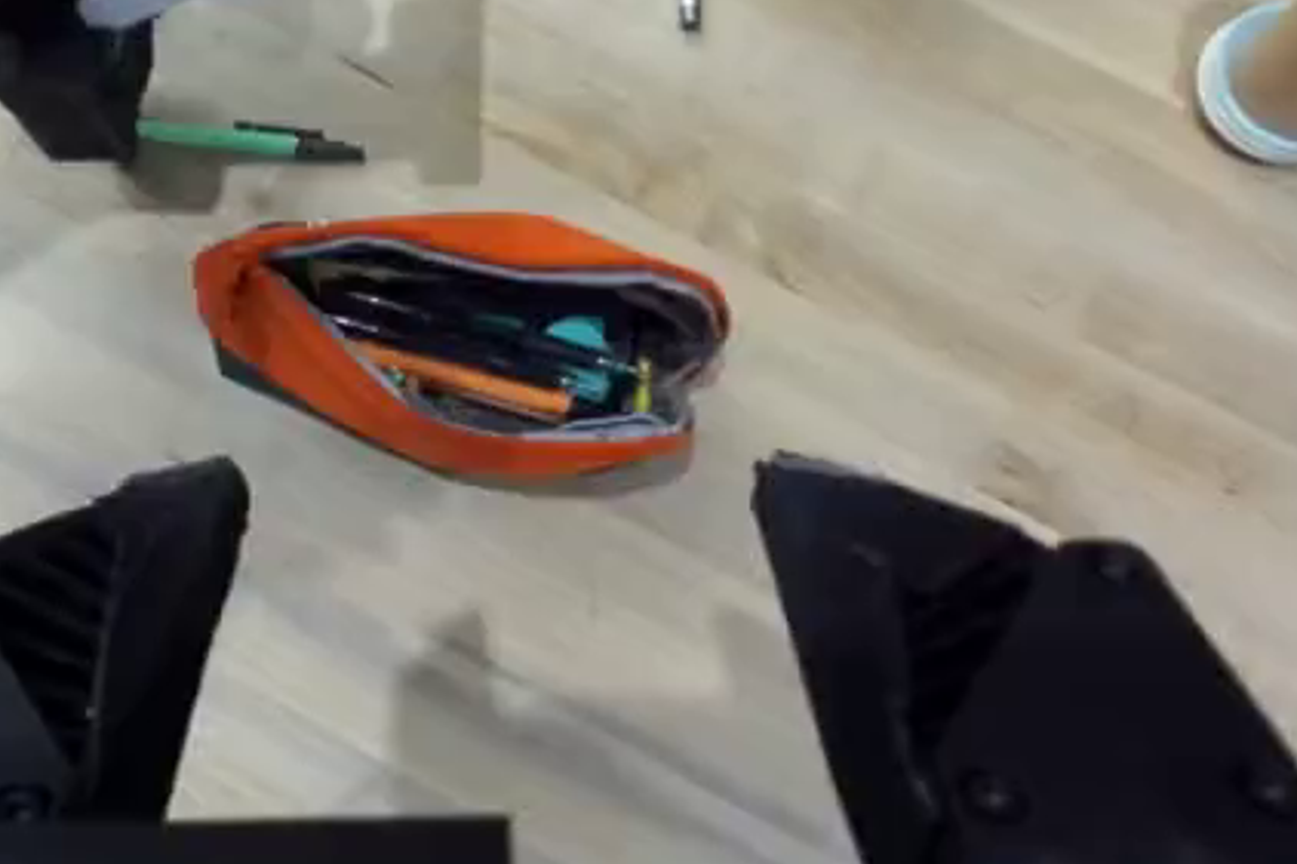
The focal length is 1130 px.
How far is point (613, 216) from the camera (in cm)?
54.6
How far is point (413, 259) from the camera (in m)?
0.480
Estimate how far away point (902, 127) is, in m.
0.560
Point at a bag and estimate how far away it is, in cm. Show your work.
Pixel: (502, 345)
Endpoints: (216, 347), (720, 347)
Apparent span = 720 - 216 = 504 px
Physical span ≈ 21.8 cm
Depth = focal length × physical span / apparent span = 1130 × 21.8 / 504 = 48.9 cm
